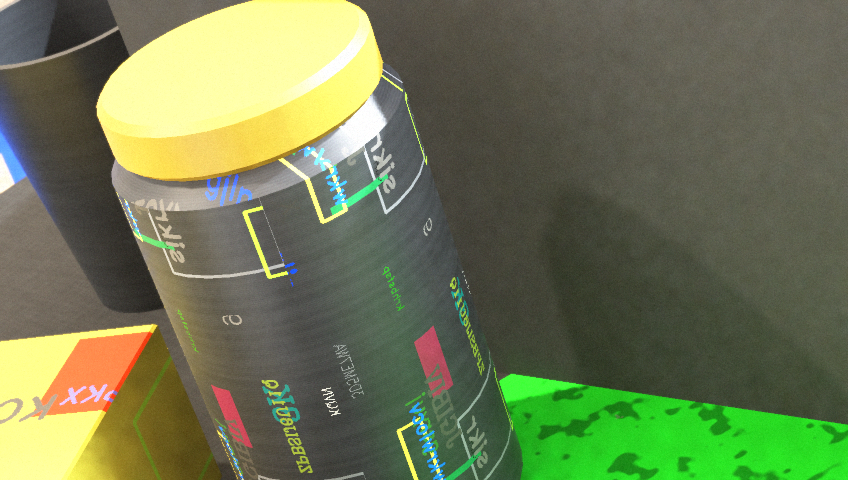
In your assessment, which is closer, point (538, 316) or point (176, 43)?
point (176, 43)

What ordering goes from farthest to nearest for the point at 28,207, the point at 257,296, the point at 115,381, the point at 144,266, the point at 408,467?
the point at 28,207 > the point at 144,266 > the point at 115,381 > the point at 408,467 > the point at 257,296

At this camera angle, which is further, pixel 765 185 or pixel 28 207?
pixel 28 207

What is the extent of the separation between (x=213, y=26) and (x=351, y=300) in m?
0.081

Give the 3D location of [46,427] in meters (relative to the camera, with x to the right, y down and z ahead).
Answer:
(-0.100, 0.050, 0.496)

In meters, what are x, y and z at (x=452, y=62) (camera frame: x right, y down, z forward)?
(0.008, -0.047, 0.498)

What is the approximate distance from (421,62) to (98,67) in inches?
5.57

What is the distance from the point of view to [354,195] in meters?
0.436

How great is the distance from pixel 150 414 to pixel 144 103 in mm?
112

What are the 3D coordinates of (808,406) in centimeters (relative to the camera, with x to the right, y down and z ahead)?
(10.2, 4.4, 49.7)

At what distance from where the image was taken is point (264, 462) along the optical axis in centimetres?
47.2

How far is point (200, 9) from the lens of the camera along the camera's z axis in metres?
0.542

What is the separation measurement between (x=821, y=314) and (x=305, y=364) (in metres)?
0.133

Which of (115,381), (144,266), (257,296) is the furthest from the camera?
(144,266)

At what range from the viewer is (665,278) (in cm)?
50.0

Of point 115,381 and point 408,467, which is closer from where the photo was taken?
point 408,467

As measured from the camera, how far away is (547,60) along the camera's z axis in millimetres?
479

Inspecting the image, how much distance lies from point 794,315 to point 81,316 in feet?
0.935

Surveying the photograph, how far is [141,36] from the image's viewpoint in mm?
564

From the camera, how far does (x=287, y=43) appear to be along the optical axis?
44.7 cm

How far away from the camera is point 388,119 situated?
442mm

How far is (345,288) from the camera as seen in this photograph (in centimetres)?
44.3

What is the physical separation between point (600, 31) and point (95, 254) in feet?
0.803
